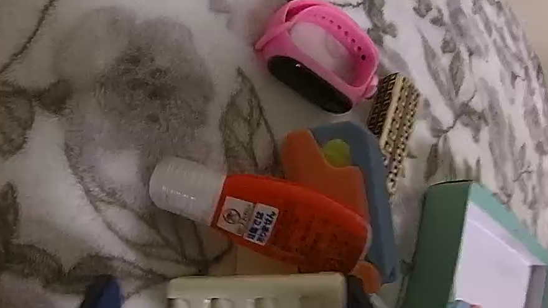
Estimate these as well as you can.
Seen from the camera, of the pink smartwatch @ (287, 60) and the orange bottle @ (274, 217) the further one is the pink smartwatch.
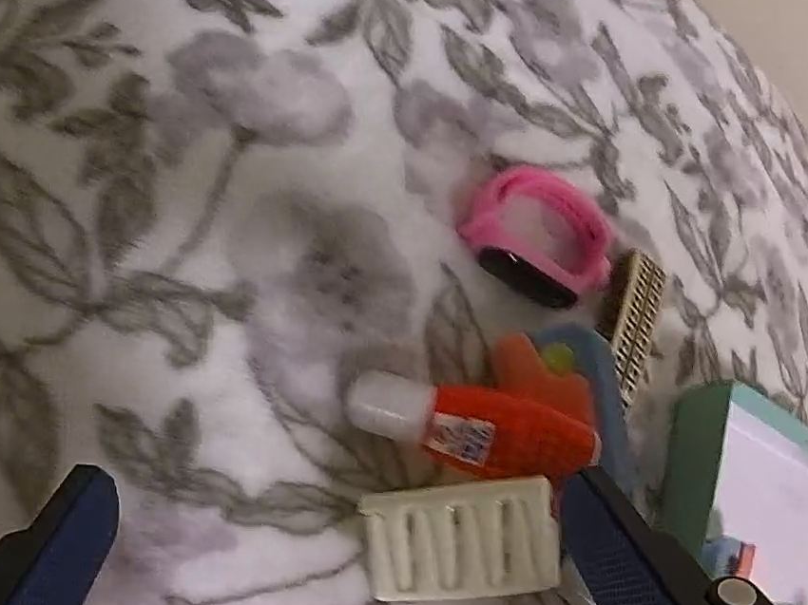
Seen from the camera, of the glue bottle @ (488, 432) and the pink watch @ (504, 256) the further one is the pink watch.
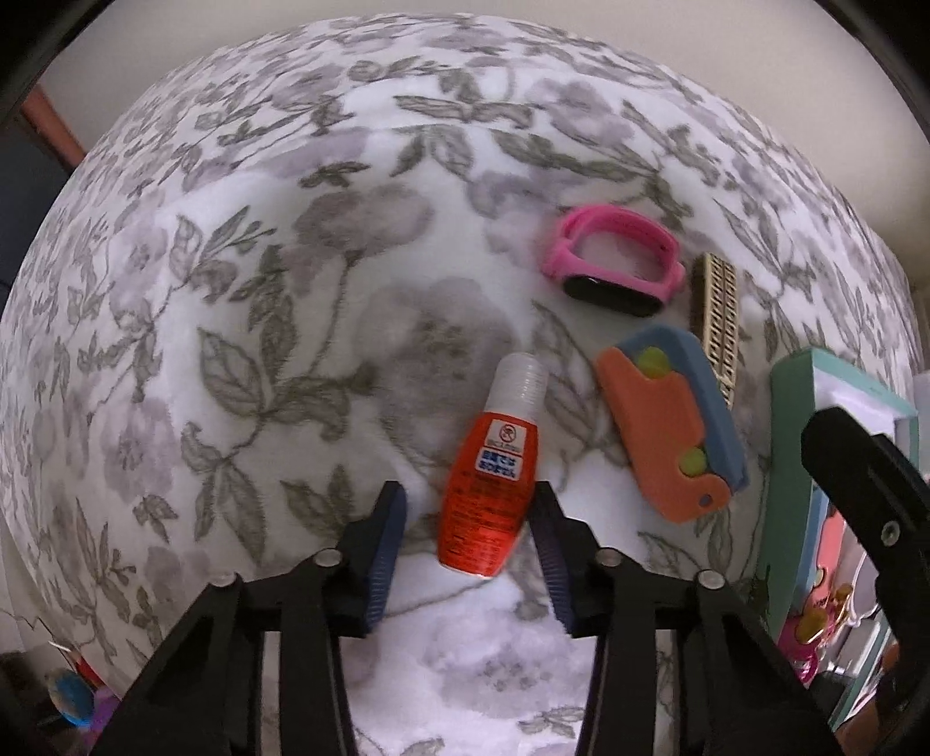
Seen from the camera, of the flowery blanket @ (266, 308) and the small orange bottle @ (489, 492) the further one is the flowery blanket.
